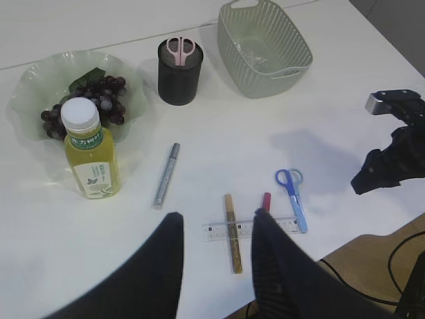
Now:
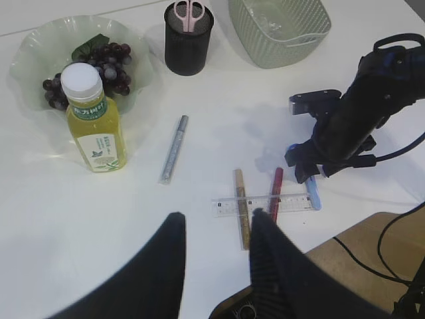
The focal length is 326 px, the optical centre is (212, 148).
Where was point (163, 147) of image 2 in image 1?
[155, 174]
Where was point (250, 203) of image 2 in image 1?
[239, 227]
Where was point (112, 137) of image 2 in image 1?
[107, 165]
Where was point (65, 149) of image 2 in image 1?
[61, 176]
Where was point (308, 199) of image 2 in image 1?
[295, 222]
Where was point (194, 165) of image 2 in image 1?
[186, 190]
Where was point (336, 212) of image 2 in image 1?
[322, 236]
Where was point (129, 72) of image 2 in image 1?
[123, 103]
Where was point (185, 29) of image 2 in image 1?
[177, 63]
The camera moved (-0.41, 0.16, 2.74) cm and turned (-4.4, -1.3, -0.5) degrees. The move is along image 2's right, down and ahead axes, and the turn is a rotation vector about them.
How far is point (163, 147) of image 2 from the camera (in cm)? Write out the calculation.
Match in image 1: (155, 174)
Lens distortion: small
With the camera's turn undone = (155, 174) rotated by (4.4, 1.3, 0.5) degrees = (163, 148)
Disparity in y = 148 - 147 = 1 px, too small to triangulate
Estimated depth ≈ 55.1 cm
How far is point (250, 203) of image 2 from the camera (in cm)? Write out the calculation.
Match in image 1: (239, 227)
Lens distortion: small
With the camera's turn undone = (239, 227) rotated by (4.4, 1.3, 0.5) degrees = (245, 201)
Disparity in x = 245 - 250 = -5 px, too small to triangulate
Estimated depth ≈ 52.5 cm
